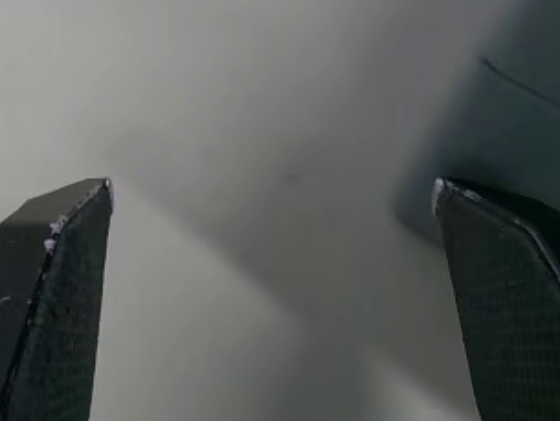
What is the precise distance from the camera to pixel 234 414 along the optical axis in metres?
0.111

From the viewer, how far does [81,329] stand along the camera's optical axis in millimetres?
77

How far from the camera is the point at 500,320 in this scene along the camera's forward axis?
0.264 feet

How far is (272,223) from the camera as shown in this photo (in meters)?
0.126

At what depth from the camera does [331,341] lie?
0.119m

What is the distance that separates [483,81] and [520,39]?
0.017 m

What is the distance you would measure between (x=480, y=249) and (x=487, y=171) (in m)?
0.011

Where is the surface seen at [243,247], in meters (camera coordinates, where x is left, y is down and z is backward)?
(0.006, 0.006, -0.124)

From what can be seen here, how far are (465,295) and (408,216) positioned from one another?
0.039 m

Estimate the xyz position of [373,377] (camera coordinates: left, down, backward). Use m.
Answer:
(-0.014, 0.026, -0.117)

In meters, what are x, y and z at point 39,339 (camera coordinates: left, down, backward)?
(0.021, 0.011, -0.063)

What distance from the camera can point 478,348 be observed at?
0.087m

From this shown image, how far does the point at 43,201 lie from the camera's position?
81 millimetres

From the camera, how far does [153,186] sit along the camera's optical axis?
12.7 cm

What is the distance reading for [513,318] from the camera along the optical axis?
78 mm

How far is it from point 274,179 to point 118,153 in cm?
2.9

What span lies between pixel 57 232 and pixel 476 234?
0.155ft
